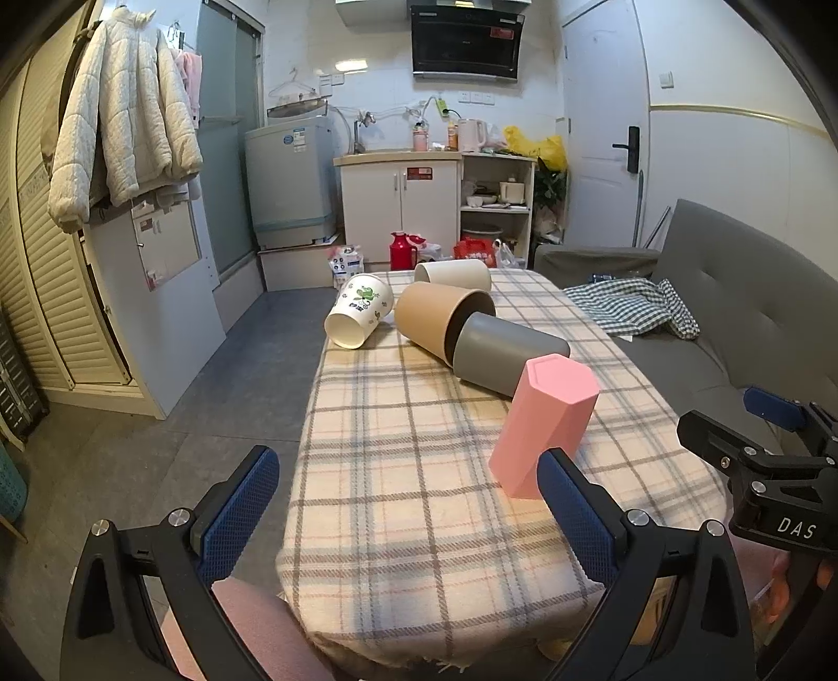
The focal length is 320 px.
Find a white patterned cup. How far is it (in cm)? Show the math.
Pixel: (365, 299)
Edge pixels: (331, 340), (382, 280)
Size in the image = sqrt((382 - 331)**2 + (340 - 280)**2) = 79 px
Physical size ~ 9.9 cm
Depth = focal length * physical size / size in the image = 320 * 9.9 / 79 = 40.1 cm
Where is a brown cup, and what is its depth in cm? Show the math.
Pixel: (432, 313)
Edge pixels: (420, 345), (459, 287)
Size in the image = sqrt((459 - 420)**2 + (345 - 287)**2) = 70 px
Physical size ~ 7.5 cm
Depth = focal length * physical size / size in the image = 320 * 7.5 / 70 = 34.3 cm
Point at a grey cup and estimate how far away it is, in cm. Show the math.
Pixel: (493, 351)
Edge pixels: (498, 392), (520, 325)
Size in the image = sqrt((520 - 498)**2 + (392 - 325)**2) = 71 px
Physical size ~ 6.7 cm
Depth = focal length * physical size / size in the image = 320 * 6.7 / 71 = 30.2 cm
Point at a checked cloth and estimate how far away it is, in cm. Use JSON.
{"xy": [408, 557], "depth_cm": 18.4}
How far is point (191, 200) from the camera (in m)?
1.006
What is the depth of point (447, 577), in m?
0.170
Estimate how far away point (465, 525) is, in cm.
20.2
